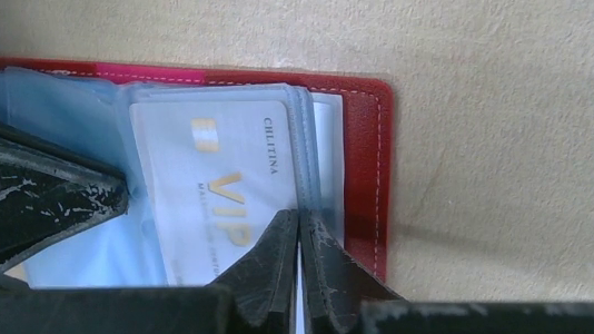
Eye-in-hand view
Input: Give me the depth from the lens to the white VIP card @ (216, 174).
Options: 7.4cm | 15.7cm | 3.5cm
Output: 15.7cm
